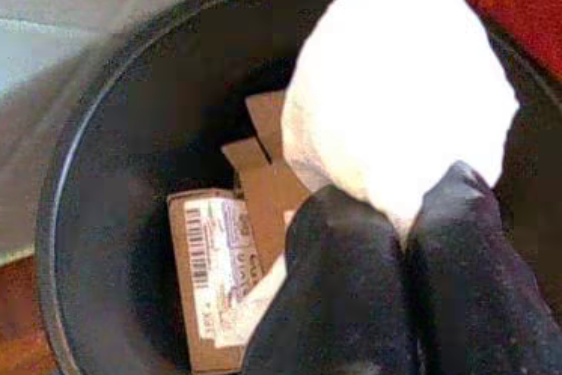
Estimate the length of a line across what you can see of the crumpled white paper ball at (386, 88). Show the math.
True size ≈ 3.4 cm
Opposite edges: (303, 45), (503, 149)
Apparent size = √((503 - 303)² + (149 - 45)²) = 225 px
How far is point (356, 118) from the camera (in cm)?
7.9
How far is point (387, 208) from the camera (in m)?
0.074
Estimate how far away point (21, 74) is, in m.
0.321
